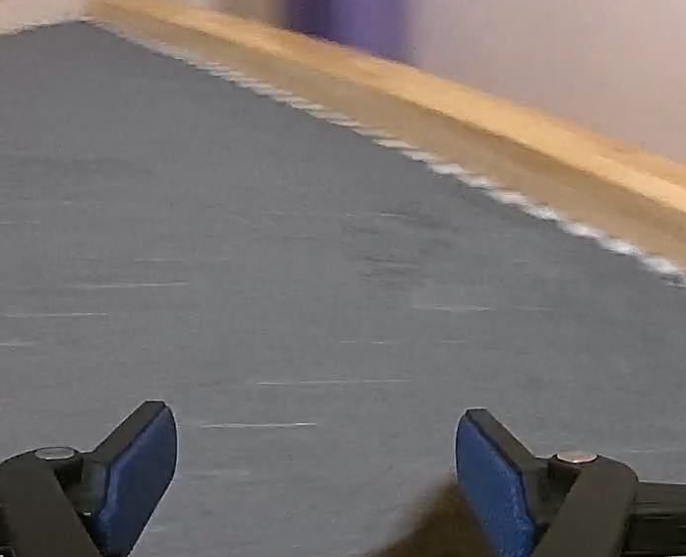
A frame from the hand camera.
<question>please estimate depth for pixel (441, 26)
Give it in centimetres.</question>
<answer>112.3</answer>
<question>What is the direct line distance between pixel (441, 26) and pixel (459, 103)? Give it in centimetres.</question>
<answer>55.3</answer>
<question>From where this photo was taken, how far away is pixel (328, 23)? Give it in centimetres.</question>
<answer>107.7</answer>
